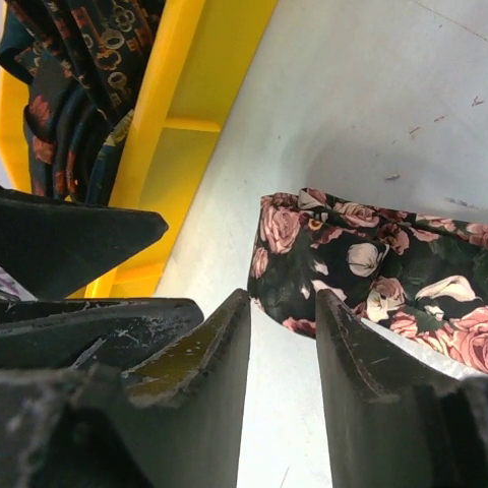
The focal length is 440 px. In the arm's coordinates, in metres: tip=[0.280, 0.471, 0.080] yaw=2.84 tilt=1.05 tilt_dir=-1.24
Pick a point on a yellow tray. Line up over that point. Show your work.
Yellow tray: at (208, 33)
Going straight down, the gripper lands at: (350, 281)
Offset right in the image ≈ -0.072 m
Offset up in the image ≈ 0.112 m
Image right, in the arm's axes = (cos(yaw), sin(yaw)) = (cos(2.84), sin(2.84)) = (-0.955, 0.297)
Image up, in the arm's axes = (-sin(yaw), cos(yaw)) = (-0.297, -0.955)
Move = offset right × image right + offset up × image up = -0.072 × (-0.955, 0.297) + 0.112 × (-0.297, -0.955) = (0.035, -0.128) m
Target = tip + move = (0.280, 0.471) + (0.035, -0.128) = (0.315, 0.343) m
Length of the move = √(0.035² + (-0.128)²) = 0.133 m
Lined up before moving (within 0.02 m)? 0.133 ≥ 0.02, so no
